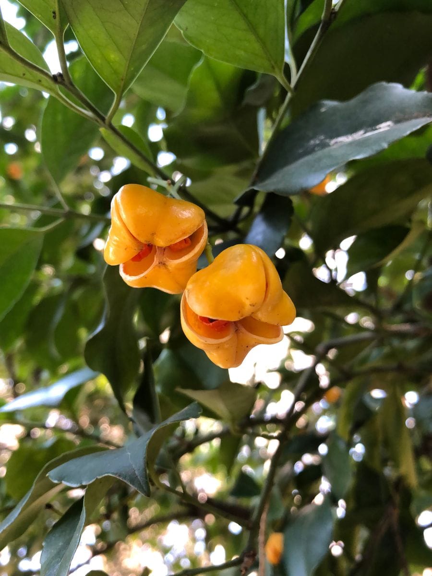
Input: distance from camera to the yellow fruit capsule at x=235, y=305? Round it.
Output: 9 centimeters
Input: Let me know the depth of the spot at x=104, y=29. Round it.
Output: 10 centimeters
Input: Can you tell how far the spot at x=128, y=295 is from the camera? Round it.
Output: 13 centimeters
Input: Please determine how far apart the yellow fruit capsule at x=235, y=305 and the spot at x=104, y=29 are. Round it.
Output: 4 centimeters
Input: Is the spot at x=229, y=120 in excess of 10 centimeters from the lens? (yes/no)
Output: Yes
